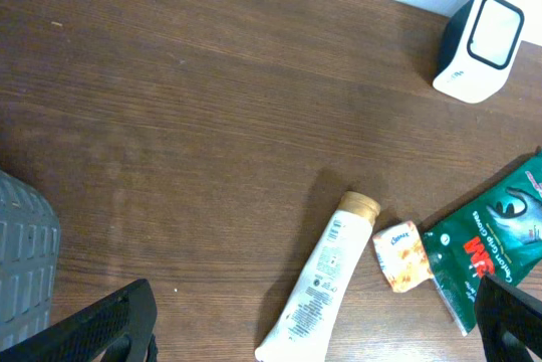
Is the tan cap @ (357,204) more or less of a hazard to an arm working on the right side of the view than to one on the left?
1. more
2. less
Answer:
1.
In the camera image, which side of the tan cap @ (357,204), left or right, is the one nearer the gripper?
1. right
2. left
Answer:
2.
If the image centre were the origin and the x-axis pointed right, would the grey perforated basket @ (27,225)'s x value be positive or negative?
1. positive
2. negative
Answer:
2.
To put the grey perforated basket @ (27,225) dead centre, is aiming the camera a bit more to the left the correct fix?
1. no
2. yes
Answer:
2.
